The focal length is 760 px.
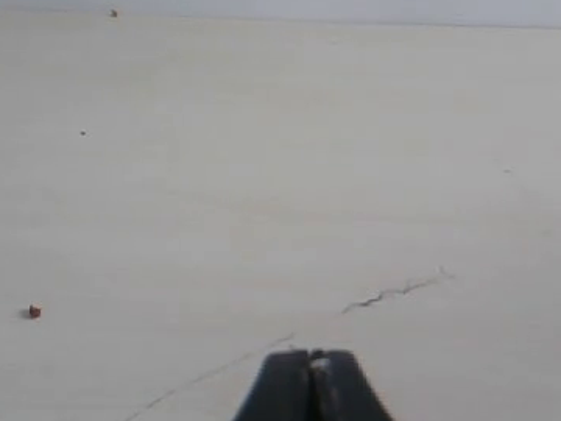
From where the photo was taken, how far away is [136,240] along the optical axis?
0.42 metres

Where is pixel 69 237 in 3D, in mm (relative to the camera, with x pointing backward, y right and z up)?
(-422, -115, -15)

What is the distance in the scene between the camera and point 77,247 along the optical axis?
41.6 cm

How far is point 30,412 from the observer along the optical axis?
1.075ft

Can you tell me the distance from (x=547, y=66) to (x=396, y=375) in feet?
1.14

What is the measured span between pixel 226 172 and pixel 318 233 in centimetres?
8.2

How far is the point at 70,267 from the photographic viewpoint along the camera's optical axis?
15.86 inches

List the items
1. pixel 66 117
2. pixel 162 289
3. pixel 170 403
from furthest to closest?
pixel 66 117 > pixel 162 289 > pixel 170 403

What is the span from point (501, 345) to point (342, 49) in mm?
333

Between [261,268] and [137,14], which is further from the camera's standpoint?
[137,14]

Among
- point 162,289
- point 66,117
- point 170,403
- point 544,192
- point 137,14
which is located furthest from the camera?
point 137,14

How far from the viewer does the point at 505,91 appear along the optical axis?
0.56m

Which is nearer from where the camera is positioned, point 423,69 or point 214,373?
point 214,373

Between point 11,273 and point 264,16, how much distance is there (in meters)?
0.35

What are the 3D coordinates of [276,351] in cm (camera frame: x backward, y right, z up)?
(-35.2, -0.2, -6.5)

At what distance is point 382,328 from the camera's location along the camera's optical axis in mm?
363

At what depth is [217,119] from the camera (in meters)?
0.53

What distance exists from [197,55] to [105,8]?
0.12 meters

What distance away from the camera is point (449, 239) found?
41.8 cm

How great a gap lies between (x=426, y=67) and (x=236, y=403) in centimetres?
34.9

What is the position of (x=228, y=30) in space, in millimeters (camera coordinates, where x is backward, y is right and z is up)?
(-654, -44, 153)

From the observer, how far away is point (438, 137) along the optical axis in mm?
505

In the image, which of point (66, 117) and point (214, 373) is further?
point (66, 117)
